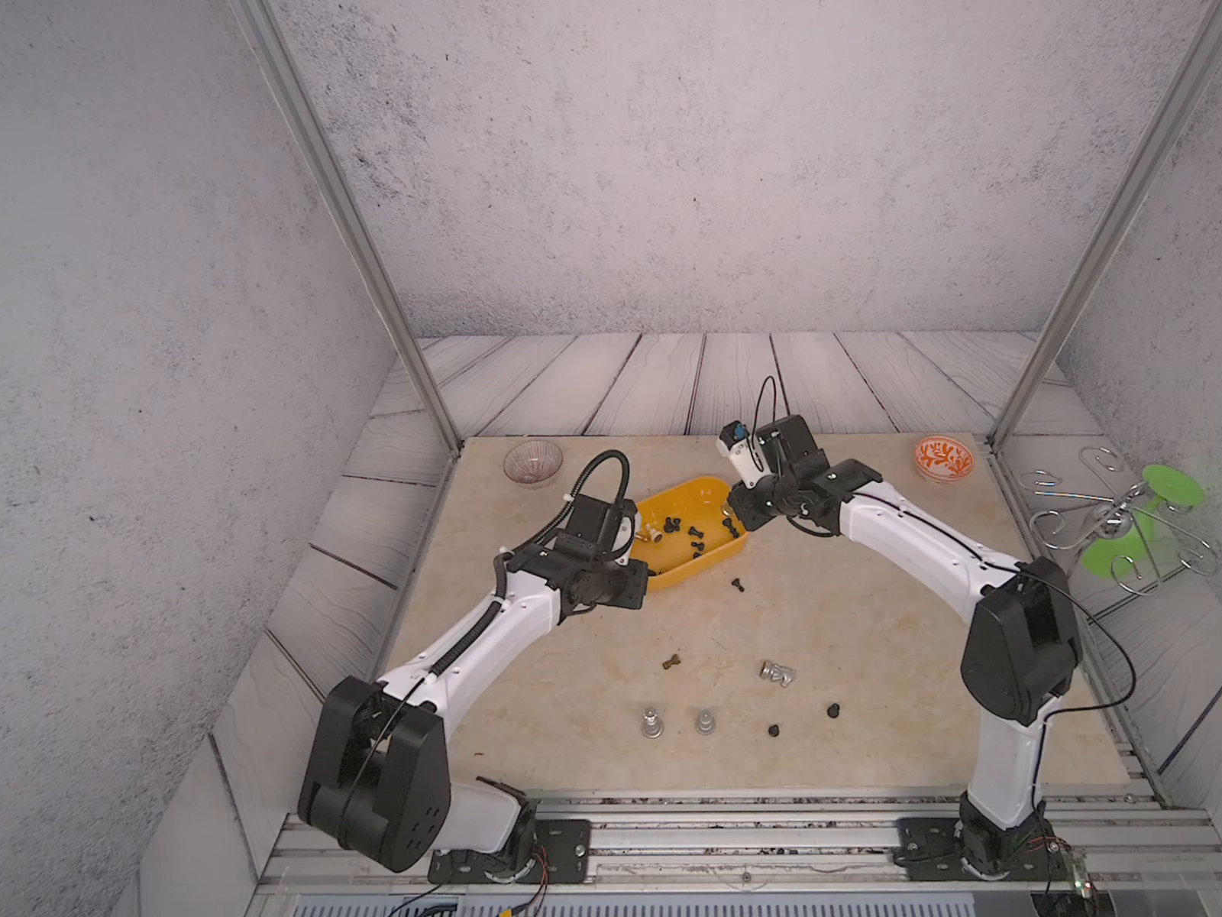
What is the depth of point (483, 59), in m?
0.758
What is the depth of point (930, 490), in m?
1.119
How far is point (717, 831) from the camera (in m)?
0.771
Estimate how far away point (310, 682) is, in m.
0.816
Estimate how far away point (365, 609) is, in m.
0.952
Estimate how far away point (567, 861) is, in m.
0.734
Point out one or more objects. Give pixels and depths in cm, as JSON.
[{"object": "green disc metal stand", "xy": [1123, 532], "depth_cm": 74.8}, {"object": "metal wire rack", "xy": [1106, 510], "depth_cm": 75.4}, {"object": "silver chess piece", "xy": [651, 728], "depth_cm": 83.7}, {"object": "orange patterned ceramic bowl", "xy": [944, 460], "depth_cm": 116.3}, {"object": "aluminium base rail", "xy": [719, 852], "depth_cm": 75.7}, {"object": "purple patterned glass bowl", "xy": [532, 461], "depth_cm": 116.7}]
